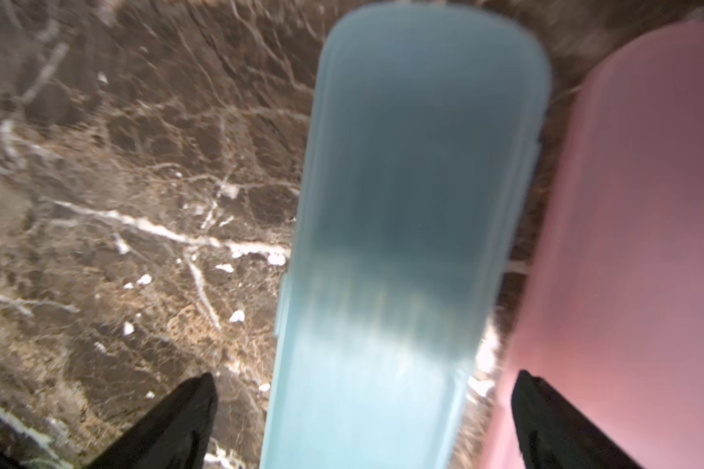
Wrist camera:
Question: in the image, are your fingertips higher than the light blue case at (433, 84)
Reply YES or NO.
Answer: NO.

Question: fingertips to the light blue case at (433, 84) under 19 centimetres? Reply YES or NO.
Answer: YES.

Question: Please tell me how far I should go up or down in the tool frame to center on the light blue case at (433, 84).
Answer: Up 7.1 centimetres.

